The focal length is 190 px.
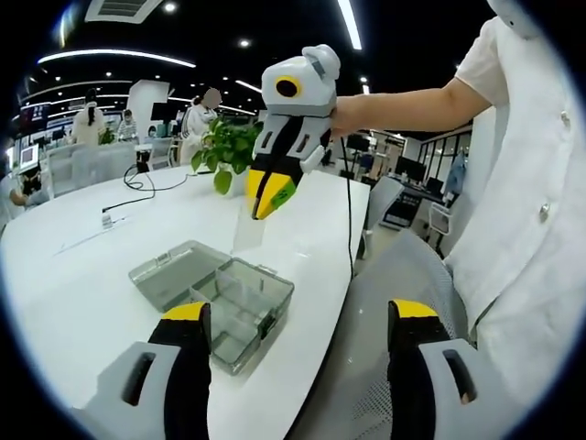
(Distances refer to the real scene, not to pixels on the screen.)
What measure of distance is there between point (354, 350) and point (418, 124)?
362mm

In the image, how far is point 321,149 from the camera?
0.19 metres

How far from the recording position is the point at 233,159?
66.0cm

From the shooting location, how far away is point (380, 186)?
134.5cm

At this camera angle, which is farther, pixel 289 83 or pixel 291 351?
pixel 291 351

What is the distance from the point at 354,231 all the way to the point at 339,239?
10.9 cm

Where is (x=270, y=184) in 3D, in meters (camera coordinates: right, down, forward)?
(-0.025, -0.033, 0.181)

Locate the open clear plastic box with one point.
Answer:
(215, 295)

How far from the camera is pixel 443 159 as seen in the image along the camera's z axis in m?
3.88

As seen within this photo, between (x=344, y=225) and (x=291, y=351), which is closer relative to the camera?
(x=291, y=351)

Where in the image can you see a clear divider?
(250, 235)

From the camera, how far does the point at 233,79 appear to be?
4136mm

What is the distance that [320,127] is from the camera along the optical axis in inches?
7.57

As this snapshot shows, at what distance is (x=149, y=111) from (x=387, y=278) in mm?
6179

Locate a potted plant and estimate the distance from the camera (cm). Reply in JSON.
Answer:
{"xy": [227, 152], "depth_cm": 64.6}

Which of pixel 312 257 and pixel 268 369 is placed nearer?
pixel 268 369

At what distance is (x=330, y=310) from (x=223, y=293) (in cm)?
18.1

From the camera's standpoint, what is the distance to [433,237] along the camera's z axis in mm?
2354

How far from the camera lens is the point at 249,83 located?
14.466ft

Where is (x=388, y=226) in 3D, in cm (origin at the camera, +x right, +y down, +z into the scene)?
(145.9, 12.5, 283.8)
